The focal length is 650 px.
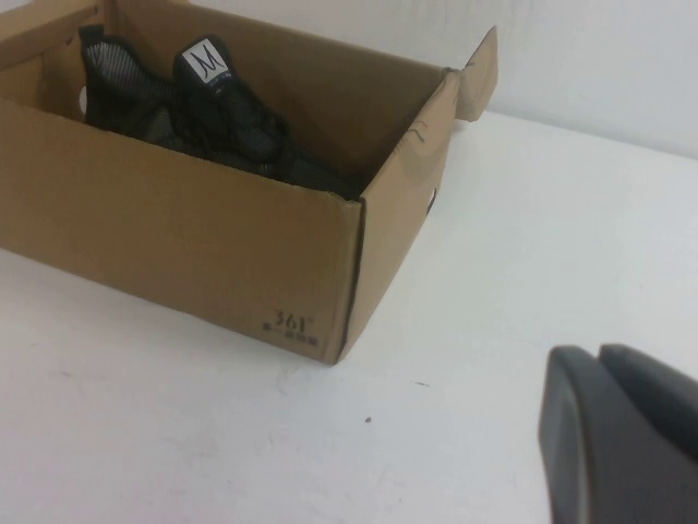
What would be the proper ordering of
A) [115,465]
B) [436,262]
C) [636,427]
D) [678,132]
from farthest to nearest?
[678,132], [436,262], [115,465], [636,427]

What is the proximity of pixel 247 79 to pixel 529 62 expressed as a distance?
1.072 feet

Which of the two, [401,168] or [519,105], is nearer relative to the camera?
[401,168]

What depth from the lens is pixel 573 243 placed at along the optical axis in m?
0.550

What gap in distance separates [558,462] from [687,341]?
0.420 meters

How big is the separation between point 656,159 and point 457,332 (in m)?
0.393

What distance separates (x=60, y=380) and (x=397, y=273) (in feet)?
0.785

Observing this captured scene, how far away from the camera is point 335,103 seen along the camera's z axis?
532 mm

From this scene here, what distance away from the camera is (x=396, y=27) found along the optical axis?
733 millimetres

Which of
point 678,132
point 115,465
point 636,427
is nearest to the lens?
point 636,427

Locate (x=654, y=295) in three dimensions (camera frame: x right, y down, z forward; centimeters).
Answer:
(24.2, 2.0, 50.8)

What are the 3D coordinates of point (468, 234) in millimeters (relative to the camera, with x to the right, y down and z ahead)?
(106, -29, 543)

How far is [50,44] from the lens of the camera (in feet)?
1.702

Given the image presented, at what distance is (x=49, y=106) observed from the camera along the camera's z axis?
539 mm

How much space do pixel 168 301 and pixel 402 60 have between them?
9.77 inches

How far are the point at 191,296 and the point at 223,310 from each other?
0.074ft

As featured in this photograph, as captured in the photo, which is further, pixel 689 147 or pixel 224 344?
pixel 689 147

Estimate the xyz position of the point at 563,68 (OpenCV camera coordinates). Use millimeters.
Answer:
(235, -212, 697)

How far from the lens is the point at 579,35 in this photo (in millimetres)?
672

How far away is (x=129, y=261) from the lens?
1.362 ft

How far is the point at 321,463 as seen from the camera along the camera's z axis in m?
0.350

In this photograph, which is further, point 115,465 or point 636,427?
point 115,465

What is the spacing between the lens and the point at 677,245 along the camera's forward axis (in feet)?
1.870
